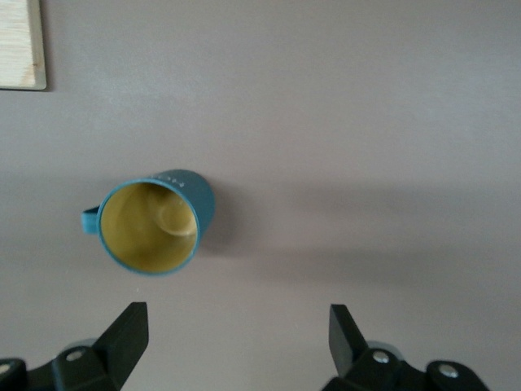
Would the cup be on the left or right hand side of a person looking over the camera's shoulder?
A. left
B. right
A. left
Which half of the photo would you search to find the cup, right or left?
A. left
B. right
A. left
